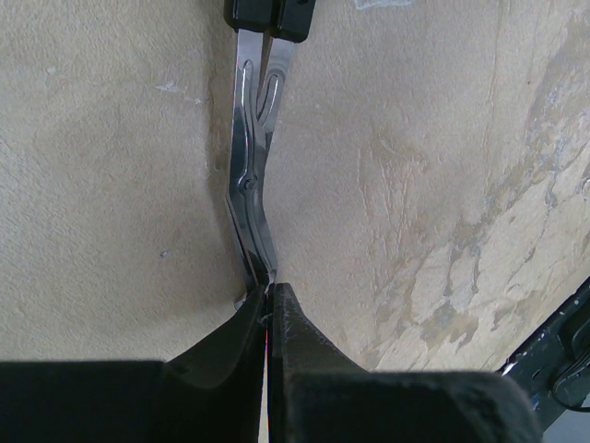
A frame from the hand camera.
The range from the camera to the scissors @ (253,157) is 0.128 meters.
The range from the camera to the spot at (24,206) is 0.108 meters.
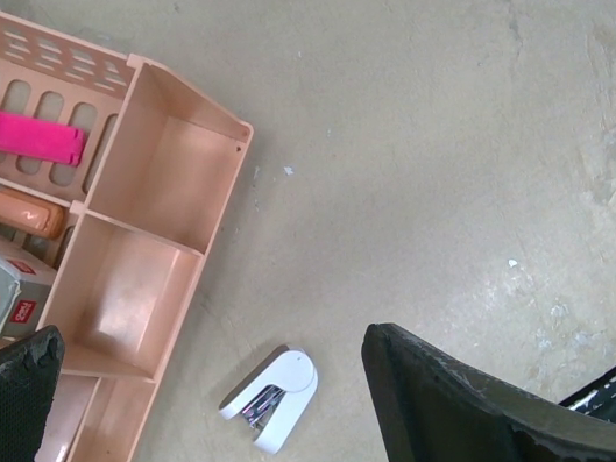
The range from the camera to the small white stapler @ (274,398) is 0.307 meters.
The range from the camera to the tray @ (155,177) is 0.327 meters.
